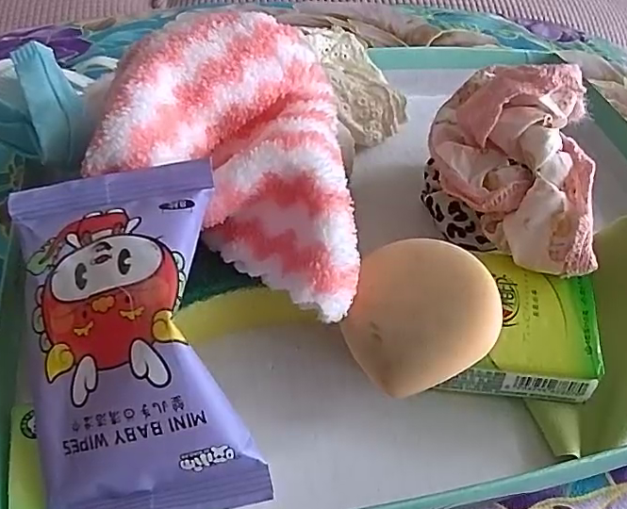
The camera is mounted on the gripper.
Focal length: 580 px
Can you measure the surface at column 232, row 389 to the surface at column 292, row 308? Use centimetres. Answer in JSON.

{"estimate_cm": 3.5}

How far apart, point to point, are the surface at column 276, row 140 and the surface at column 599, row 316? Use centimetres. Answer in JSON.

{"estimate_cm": 12.5}

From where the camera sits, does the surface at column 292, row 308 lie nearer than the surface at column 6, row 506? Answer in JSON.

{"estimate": false}

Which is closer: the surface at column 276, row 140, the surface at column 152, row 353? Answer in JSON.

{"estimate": "surface at column 152, row 353"}

